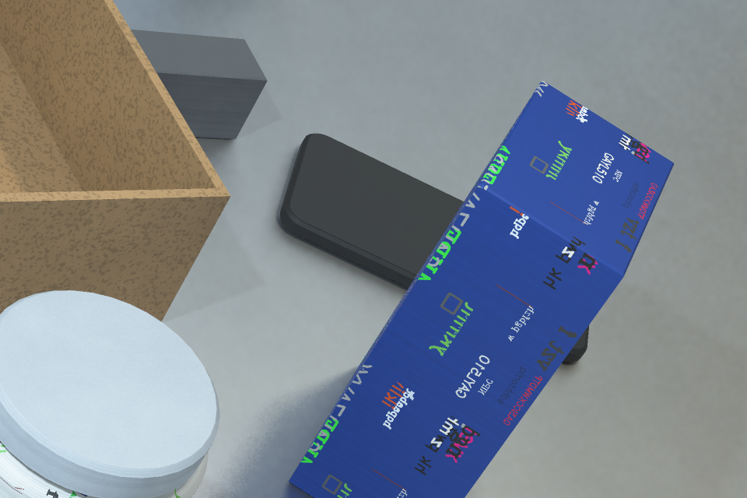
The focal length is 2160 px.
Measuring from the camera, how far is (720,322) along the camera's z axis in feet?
3.59

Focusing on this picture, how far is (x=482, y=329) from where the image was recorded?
0.80 meters

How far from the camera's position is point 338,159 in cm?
103.3

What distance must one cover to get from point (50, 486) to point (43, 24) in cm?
34.5

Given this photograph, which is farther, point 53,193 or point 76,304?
point 53,193

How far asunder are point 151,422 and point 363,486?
0.627ft

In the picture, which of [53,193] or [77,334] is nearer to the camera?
[77,334]

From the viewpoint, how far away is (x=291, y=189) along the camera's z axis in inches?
39.36

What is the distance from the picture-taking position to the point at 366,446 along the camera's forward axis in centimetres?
84.6

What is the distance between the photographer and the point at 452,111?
112.6 centimetres

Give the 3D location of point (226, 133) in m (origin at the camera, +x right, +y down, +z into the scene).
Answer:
(-0.069, -0.054, 1.015)

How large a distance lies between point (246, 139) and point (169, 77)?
6.8 centimetres

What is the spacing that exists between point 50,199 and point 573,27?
1.682ft

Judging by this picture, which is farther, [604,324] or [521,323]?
[604,324]

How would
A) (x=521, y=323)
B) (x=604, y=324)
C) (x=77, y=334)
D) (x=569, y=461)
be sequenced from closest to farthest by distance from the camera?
(x=77, y=334)
(x=521, y=323)
(x=569, y=461)
(x=604, y=324)

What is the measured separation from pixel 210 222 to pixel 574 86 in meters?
0.39

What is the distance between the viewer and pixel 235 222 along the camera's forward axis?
0.98 meters

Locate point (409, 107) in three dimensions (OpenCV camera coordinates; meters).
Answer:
(0.019, -0.072, 1.110)

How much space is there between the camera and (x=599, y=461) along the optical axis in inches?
38.13

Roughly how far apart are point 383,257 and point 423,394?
17.6cm

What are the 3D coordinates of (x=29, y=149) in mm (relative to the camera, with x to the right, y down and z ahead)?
(-150, -44, 943)

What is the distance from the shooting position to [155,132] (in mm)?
892

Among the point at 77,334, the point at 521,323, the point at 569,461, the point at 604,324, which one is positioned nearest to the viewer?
the point at 77,334
